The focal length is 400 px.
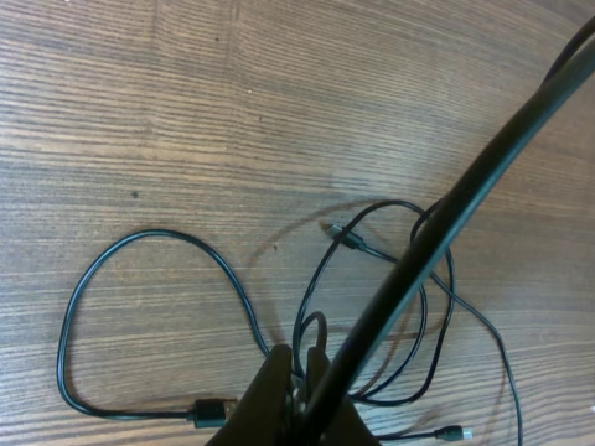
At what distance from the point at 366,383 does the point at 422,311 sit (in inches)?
2.53

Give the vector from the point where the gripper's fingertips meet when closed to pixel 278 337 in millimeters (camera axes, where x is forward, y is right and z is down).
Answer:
(146, -12, 35)

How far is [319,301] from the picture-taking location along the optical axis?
249 millimetres

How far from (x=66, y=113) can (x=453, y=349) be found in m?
0.296

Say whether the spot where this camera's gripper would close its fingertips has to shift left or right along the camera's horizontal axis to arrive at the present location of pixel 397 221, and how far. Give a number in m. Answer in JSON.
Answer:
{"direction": "right", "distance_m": 0.066}

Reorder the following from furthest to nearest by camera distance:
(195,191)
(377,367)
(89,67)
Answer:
1. (377,367)
2. (195,191)
3. (89,67)

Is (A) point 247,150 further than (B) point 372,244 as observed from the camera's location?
No

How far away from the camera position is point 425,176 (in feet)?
0.891

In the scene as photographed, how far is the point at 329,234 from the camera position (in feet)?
0.807

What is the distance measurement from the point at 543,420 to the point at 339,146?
341mm

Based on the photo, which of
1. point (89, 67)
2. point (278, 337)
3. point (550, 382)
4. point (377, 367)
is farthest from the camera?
point (550, 382)

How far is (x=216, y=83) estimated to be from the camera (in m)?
0.206

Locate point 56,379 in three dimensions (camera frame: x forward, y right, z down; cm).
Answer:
(19.3, -11.6, 7.6)

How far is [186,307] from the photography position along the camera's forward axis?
0.707 ft

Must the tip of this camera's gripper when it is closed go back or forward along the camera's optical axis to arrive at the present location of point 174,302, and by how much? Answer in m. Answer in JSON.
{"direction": "forward", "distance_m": 0.117}

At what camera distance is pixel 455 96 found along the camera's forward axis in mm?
273

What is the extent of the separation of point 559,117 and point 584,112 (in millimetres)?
33

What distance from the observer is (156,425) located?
21.7 cm

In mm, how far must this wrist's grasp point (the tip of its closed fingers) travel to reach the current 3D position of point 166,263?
132

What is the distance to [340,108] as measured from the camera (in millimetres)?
237

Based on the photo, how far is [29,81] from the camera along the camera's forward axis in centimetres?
17.3

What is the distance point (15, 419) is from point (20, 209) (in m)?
0.099

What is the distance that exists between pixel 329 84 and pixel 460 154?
0.113 m

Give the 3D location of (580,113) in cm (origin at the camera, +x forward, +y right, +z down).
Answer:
(33.3, 23.9, -9.2)

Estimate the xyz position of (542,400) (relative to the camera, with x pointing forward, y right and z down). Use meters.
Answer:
(0.368, 0.229, 0.166)

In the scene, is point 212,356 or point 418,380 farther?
point 418,380
